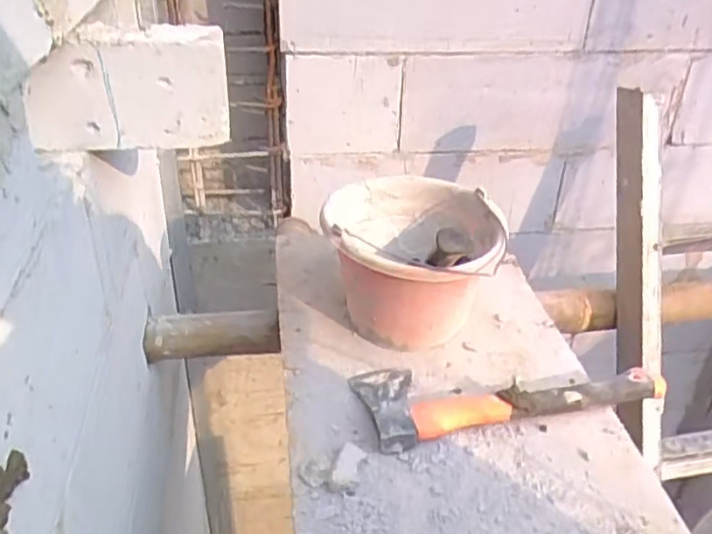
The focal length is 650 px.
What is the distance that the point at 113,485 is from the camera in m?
0.784

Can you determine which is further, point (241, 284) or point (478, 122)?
point (241, 284)

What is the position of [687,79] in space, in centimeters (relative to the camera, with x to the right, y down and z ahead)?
(65.9, -37.3, 129.3)

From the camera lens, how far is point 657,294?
1039 mm

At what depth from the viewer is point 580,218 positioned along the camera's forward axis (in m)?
1.485

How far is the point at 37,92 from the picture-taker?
0.702 meters

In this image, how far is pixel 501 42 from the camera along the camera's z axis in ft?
4.009

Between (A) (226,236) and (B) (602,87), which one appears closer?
(B) (602,87)

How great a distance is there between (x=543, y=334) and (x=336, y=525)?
40.0 centimetres

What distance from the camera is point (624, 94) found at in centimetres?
98.3

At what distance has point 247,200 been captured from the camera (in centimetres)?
156.3

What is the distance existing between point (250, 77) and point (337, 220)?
0.608m

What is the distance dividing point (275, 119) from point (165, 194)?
28.7cm

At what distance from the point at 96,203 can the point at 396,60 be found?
0.711 m

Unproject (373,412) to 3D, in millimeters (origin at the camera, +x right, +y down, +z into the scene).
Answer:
(21, 167, 744)

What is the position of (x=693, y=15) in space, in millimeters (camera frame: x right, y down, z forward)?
(627, -467, 1208)

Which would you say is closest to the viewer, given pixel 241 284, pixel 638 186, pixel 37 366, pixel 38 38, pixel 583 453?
pixel 37 366

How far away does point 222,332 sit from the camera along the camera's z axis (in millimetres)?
1042

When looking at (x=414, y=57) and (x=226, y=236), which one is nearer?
(x=414, y=57)

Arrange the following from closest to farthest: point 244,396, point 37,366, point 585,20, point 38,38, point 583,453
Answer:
point 37,366, point 38,38, point 583,453, point 585,20, point 244,396

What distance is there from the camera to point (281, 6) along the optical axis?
1.855 metres

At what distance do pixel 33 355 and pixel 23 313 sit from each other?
39mm

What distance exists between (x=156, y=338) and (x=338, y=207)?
37.4 centimetres
